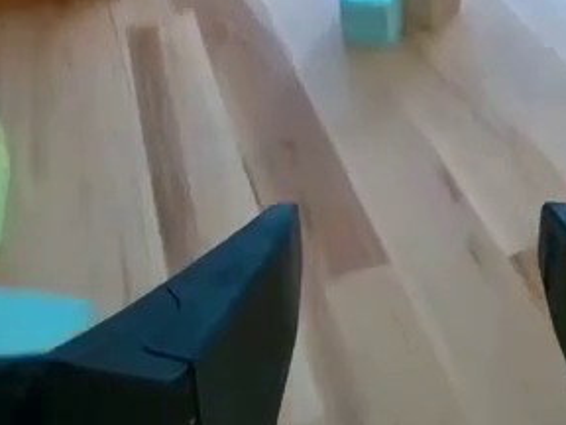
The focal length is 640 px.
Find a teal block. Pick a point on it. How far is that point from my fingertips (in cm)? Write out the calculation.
Where the fingertips would meet: pixel (429, 229), depth ≈ 10.9 cm
Teal block: pixel (370, 2), depth ≈ 35.0 cm
Ahead = object depth − fingertip depth = 35.0 − 10.9 = 24.1 cm
Right of the fingertips ≈ -0.9 cm
Down from the fingertips ≈ -8.2 cm
Straight-line distance = √(ahead² + right² + down²) = √(24.1² + (-0.9)² + (-8.2)²) = 25.5 cm
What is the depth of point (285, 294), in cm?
9.3
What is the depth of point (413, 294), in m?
0.250
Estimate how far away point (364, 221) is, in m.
0.278
